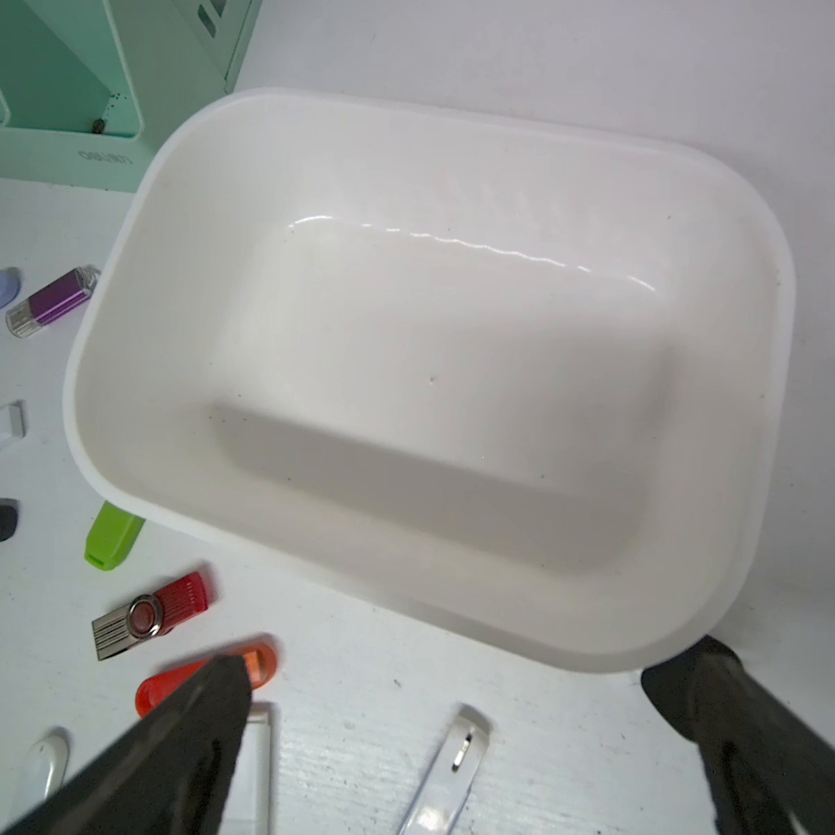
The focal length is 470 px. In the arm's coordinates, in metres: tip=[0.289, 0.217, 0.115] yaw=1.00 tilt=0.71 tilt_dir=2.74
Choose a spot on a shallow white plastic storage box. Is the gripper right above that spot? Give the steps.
Shallow white plastic storage box: at (134, 346)
Where the gripper would land: (492, 607)
Offset right in the picture ≈ -0.147 m
Offset up in the picture ≈ 0.098 m
Picture right, in the arm's axes = (cos(yaw), sin(yaw)) = (cos(1.00), sin(1.00)) = (0.540, 0.841)
Picture up, in the arm's axes = (-sin(yaw), cos(yaw)) = (-0.841, 0.540)
Move = offset right × picture right + offset up × picture up = -0.147 × (0.540, 0.841) + 0.098 × (-0.841, 0.540) = (-0.162, -0.071) m
New position = tip + move = (0.289, 0.217) + (-0.162, -0.071) = (0.127, 0.146) m
Length of the move = √((-0.162)² + (-0.071)²) = 0.177 m
Lined up (within 0.02 m)? 0.177 ≥ 0.02, so no
